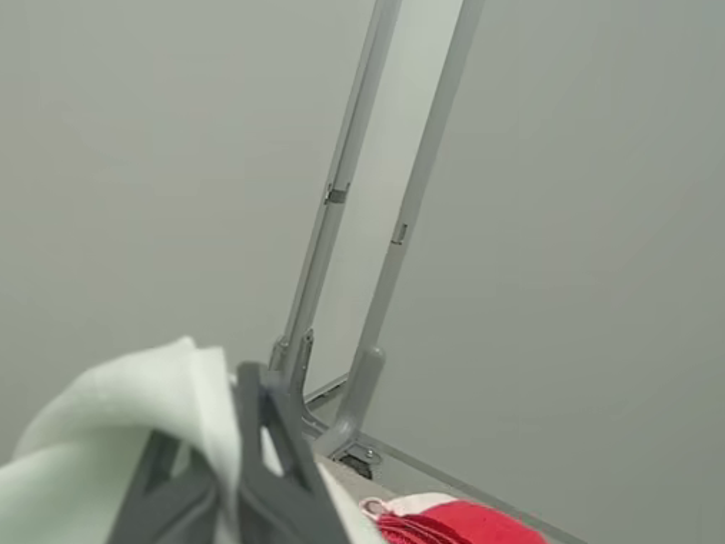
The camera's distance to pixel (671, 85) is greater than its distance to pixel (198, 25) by 15.4 cm.
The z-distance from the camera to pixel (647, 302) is 95.2 cm.
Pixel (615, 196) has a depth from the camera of 95.3 cm.
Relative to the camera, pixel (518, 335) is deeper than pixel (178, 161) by 21.8 cm.
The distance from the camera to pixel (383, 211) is 108.5 cm.
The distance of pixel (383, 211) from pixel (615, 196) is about 31.2 cm.
